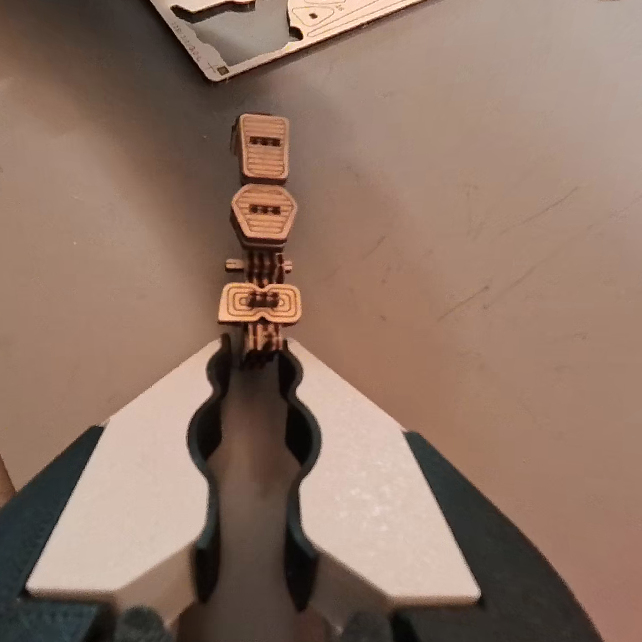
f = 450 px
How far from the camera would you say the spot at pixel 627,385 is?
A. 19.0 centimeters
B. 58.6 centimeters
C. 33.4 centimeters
A
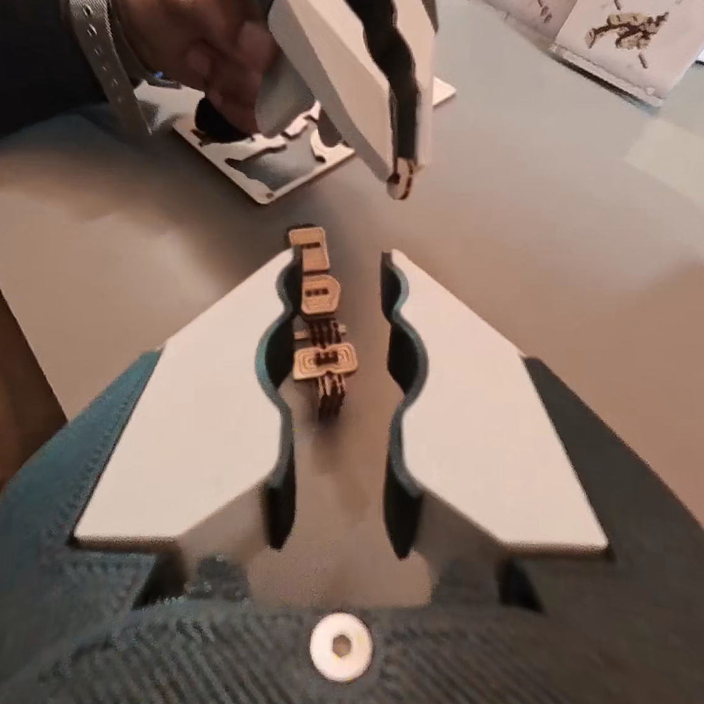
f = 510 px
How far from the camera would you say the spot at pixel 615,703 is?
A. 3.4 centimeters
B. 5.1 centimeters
B
